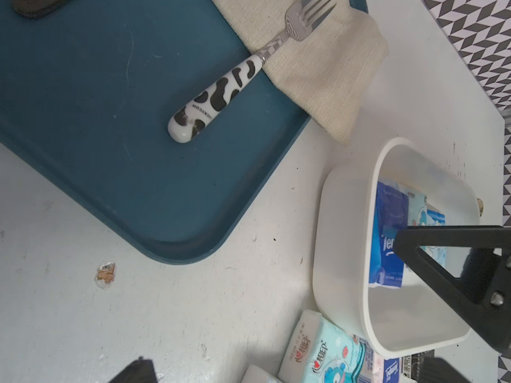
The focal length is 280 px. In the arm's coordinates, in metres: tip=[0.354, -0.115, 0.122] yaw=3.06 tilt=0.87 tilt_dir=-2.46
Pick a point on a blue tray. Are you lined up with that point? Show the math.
Blue tray: pixel (75, 83)
Where the gripper would land if lowered straight down: (159, 301)
Offset right in the picture ≈ -0.049 m
Offset up in the picture ≈ 0.112 m
Picture right, in the arm's axes = (cos(yaw), sin(yaw)) = (cos(3.06), sin(3.06)) = (-0.997, 0.082)
Picture up, in the arm's axes = (-sin(yaw), cos(yaw)) = (-0.082, -0.997)
Move = offset right × picture right + offset up × picture up = -0.049 × (-0.997, 0.082) + 0.112 × (-0.082, -0.997) = (0.040, -0.116) m
Target = tip + move = (0.354, -0.115) + (0.040, -0.116) = (0.394, -0.231) m
Length of the move = √(0.040² + (-0.116)²) = 0.123 m
Lined up (within 0.02 m)? 0.123 ≥ 0.02, so no
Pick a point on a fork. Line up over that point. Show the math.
Fork: pixel (307, 12)
Where the gripper would land if lowered straight down: (159, 301)
Offset right in the picture ≈ 0.103 m
Offset up in the picture ≈ 0.209 m
Picture right, in the arm's axes = (cos(yaw), sin(yaw)) = (cos(3.06), sin(3.06)) = (-0.997, 0.082)
Picture up, in the arm's axes = (-sin(yaw), cos(yaw)) = (-0.082, -0.997)
Move = offset right × picture right + offset up × picture up = 0.103 × (-0.997, 0.082) + 0.209 × (-0.082, -0.997) = (-0.120, -0.200) m
Target = tip + move = (0.354, -0.115) + (-0.120, -0.200) = (0.234, -0.315) m
Length of the move = √((-0.120)² + (-0.200)²) = 0.233 m
Lined up before the move (within 0.02 m)? 0.233 ≥ 0.02, so no
